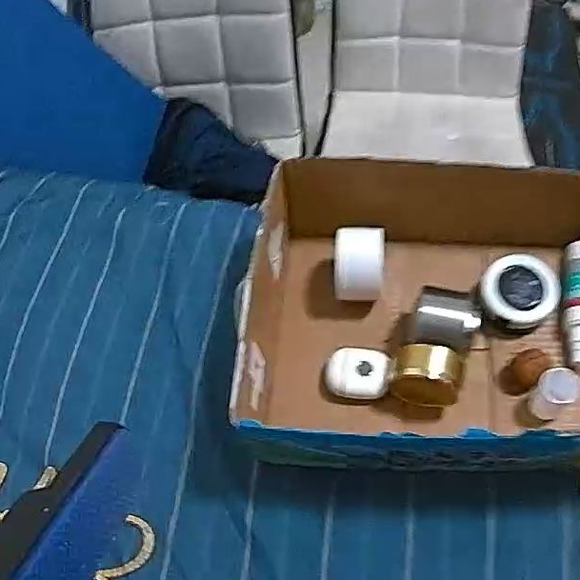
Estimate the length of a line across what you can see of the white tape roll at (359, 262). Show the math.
Actual size ≈ 6.6 cm
Edges: (359, 227), (359, 302)
Apparent size = 302 - 227 = 75 px
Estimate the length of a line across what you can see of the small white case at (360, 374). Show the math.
Actual size ≈ 5.6 cm
Edges: (323, 369), (387, 379)
Apparent size = √((387 - 323)² + (379 - 369)²) = 65 px
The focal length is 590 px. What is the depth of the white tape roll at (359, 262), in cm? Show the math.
Depth = focal length · actual size / apparent size = 590 · 6.6 / 75 = 51.9 cm
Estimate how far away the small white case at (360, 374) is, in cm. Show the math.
Depth = focal length · actual size / apparent size = 590 · 5.6 / 65 = 50.8 cm
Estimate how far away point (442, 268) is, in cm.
58.2
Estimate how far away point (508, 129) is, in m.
1.154
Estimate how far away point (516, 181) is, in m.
0.529
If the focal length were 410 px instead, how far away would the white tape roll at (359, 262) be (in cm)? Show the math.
Depth = focal length · actual size / apparent size = 410 · 6.6 / 75 = 36.1 cm
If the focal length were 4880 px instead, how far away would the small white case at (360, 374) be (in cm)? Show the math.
Depth = focal length · actual size / apparent size = 4880 · 5.6 / 65 = 420.4 cm
